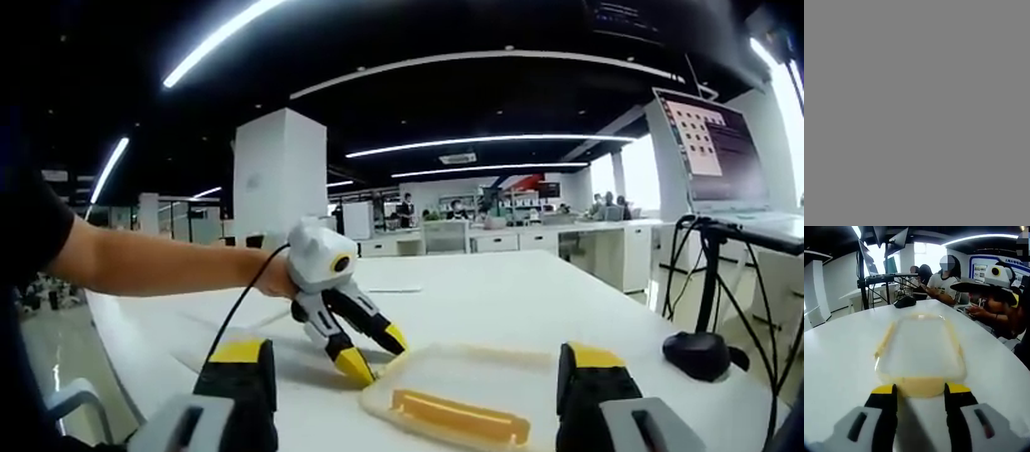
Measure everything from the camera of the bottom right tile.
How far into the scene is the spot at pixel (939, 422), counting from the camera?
8.1 centimetres
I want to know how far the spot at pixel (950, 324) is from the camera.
25.7 centimetres
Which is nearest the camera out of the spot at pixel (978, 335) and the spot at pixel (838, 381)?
The spot at pixel (838, 381)
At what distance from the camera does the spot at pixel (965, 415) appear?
5.0 centimetres
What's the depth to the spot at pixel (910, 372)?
14.3 centimetres
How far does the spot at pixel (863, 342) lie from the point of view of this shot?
20.8 centimetres
